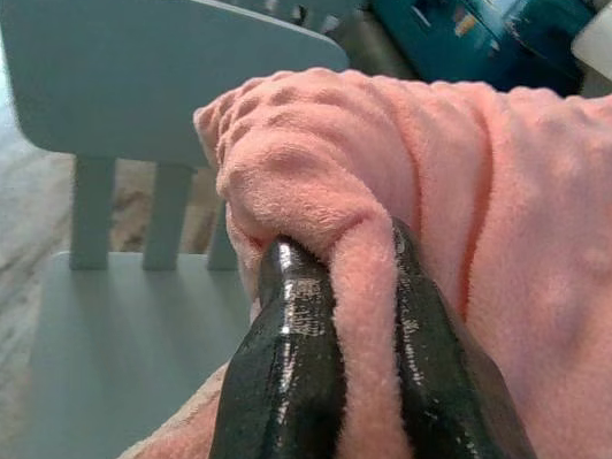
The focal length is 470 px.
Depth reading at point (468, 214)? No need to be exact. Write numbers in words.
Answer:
four inches
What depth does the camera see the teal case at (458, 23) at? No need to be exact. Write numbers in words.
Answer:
thirty-six inches
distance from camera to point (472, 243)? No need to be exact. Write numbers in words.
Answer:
four inches
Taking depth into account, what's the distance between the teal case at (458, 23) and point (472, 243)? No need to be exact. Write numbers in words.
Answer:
thirty-seven inches
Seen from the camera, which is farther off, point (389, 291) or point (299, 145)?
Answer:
point (299, 145)
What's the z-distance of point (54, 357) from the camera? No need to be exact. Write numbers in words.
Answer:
twenty inches
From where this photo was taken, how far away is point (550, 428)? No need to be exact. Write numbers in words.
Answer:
three inches
